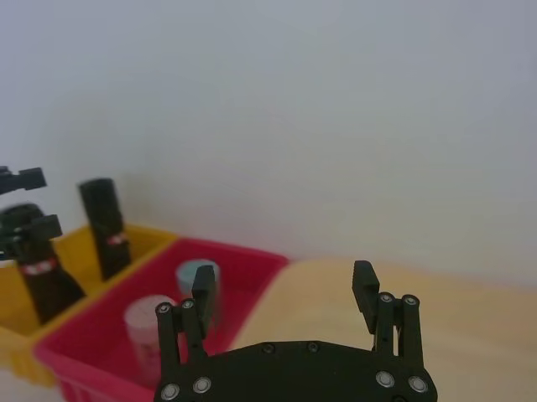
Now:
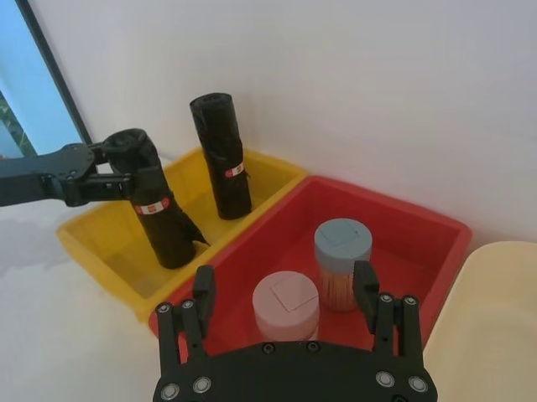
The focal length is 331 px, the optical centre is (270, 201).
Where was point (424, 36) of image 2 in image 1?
[237, 140]
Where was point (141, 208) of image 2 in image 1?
[28, 269]
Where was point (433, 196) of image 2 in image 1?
[264, 241]
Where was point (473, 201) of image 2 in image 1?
[287, 241]
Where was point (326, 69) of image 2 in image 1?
[184, 160]
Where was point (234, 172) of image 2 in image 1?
[115, 240]
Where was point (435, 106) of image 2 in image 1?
[252, 181]
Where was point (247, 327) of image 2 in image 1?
[126, 357]
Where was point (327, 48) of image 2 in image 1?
[183, 147]
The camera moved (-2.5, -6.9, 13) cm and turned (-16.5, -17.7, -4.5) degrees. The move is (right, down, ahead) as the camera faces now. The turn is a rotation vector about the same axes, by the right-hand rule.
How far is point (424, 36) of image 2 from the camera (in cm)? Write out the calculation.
Match in image 1: (237, 140)
Lens distortion: small
Without the rotation = (237, 140) rotated by (16.5, 17.7, 4.5) degrees = (353, 31)
Shift in x = 353 - 424 = -71 px
Pixels from centre = 353 - 270 = 83 px
Depth = (focal length * move right - pixels from centre * move ahead) / shift = (331 * (-2.5) - 83 * 13) / (-71) = (-827.5 - 1079) / (-71) = -1906.5 / (-71) = 26.9 cm
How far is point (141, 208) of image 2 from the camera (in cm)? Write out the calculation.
Match in image 1: (28, 269)
Lens distortion: small
Without the rotation = (28, 269) rotated by (16.5, 17.7, 4.5) degrees = (161, 157)
Shift in y = 157 - 208 = -51 px
Pixels from centre = 157 - 201 = -44 px
Depth = (focal length * move down - pixels from centre * move ahead) / shift = (331 * (-6.9) - (-44) * 13) / (-51) = (-2283.9 - (-572)) / (-51) = -1711.9 / (-51) = 33.6 cm
